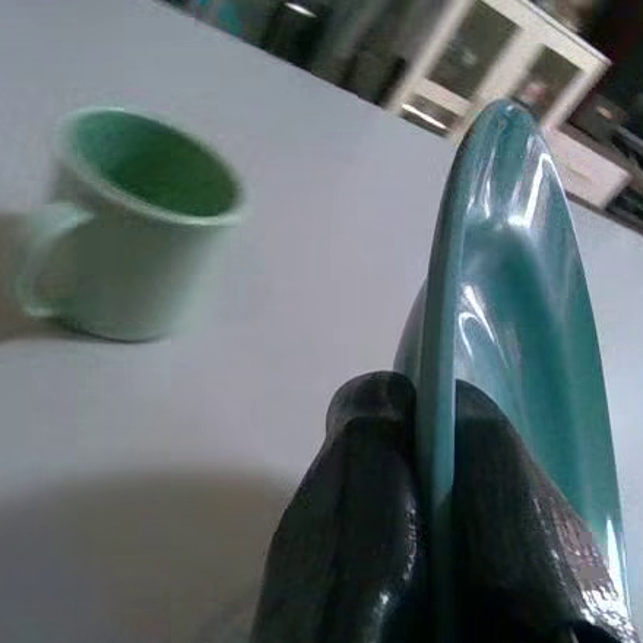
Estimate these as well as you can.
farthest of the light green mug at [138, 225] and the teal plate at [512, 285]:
light green mug
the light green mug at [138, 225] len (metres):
0.108
